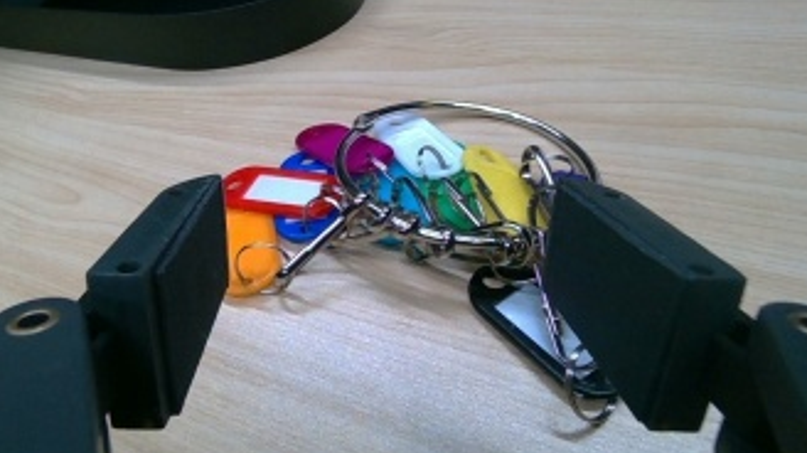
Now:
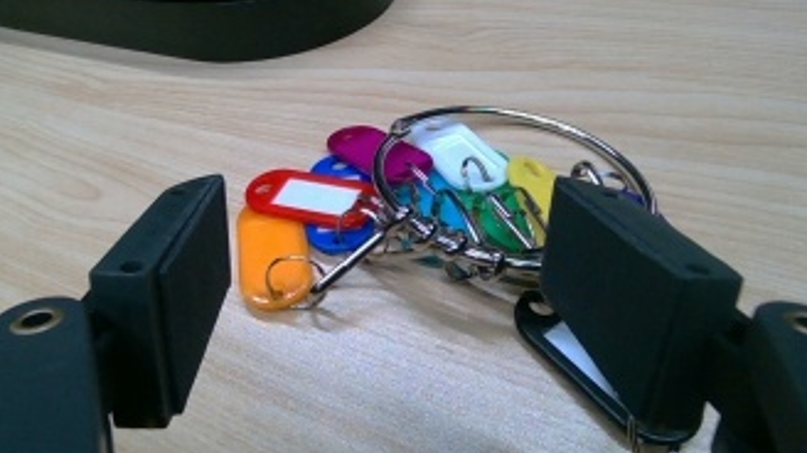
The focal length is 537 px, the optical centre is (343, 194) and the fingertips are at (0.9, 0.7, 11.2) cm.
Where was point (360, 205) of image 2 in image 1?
[324, 195]
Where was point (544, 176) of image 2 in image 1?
[499, 162]
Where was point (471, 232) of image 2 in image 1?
[425, 214]
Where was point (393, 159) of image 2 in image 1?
[356, 152]
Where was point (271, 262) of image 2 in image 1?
[239, 250]
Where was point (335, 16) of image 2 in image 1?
[305, 21]
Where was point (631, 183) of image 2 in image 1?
[578, 165]
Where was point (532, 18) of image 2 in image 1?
[492, 17]
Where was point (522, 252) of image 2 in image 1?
[472, 230]
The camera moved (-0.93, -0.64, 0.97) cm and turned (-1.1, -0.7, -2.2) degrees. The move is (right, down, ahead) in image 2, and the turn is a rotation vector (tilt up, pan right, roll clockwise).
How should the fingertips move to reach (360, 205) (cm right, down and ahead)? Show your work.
Match in image 1: (324, 195)
Lens distortion: small
Without the rotation = (324, 195) rotated by (1.1, 0.7, 2.2) degrees = (331, 184)
Parallax in x = 331 - 360 = -29 px
Pixels from centre = 331 - 343 = -12 px
Depth = (focal length × move right - pixels from centre × move ahead) / parallax = (537 × (-0.93) - (-12) × 0.97) / (-29) = (-499.41 - (-11.64)) / (-29) = -487.77 / (-29) = 16.8 cm
Right of the camera = (x - centre x) × depth / focal length = (360 - 343) × 16.8 / 537 = 0.5 cm
Down from the camera = (y - centre y) × depth / focal length = (205 - 194) × 16.8 / 537 = 0.3 cm
From the fingertips = (right, down, depth) - fingertips = (0.5, 0.3, 16.8) - (0.9, 0.7, 11.2) = (-0.4, -0.4, 5.6) cm
Between the fingers? no
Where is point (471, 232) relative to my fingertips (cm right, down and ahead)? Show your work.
Match in image 1: (425, 214)
Lens distortion: small
Without the rotation = (425, 214) rotated by (1.1, 0.7, 2.2) degrees = (431, 207)
Parallax in x = 431 - 471 = -40 px
Pixels from centre = 431 - 343 = 88 px
Depth = (focal length × move right - pixels from centre × move ahead) / parallax = (537 × (-0.93) - 88 × 0.97) / (-40) = (-499.41 - 85.36) / (-40) = -584.77 / (-40) = 14.6 cm
Right of the camera = (x - centre x) × depth / focal length = (471 - 343) × 14.6 / 537 = 3.5 cm
Down from the camera = (y - centre y) × depth / focal length = (232 - 194) × 14.6 / 537 = 1.0 cm
From the fingertips = (right, down, depth) - fingertips = (3.5, 1.0, 14.6) - (0.9, 0.7, 11.2) = (2.6, 0.3, 3.4) cm
Between the fingers? no
